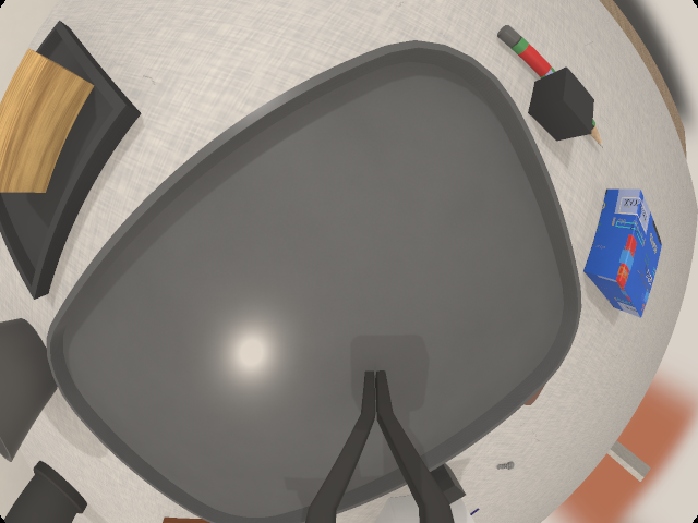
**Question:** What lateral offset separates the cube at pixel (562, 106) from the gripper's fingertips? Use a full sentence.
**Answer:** The left/right gap between the gripper fingers and the cube at pixel (562, 106) measures 9.6 centimetres right.

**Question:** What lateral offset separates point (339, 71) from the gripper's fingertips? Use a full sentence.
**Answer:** The left/right gap between the gripper fingers and point (339, 71) measures 1.6 centimetres left.

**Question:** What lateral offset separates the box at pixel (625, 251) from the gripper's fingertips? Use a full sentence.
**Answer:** The left/right gap between the gripper fingers and the box at pixel (625, 251) measures 16.5 centimetres right.

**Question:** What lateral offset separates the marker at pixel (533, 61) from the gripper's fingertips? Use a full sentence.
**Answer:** The left/right gap between the gripper fingers and the marker at pixel (533, 61) measures 9.6 centimetres right.

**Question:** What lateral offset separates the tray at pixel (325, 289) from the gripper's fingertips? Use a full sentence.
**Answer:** The left/right gap between the gripper fingers and the tray at pixel (325, 289) measures 2.2 centimetres left.

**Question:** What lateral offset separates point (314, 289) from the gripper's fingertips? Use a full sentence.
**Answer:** The left/right gap between the gripper fingers and point (314, 289) measures 2.6 centimetres left.

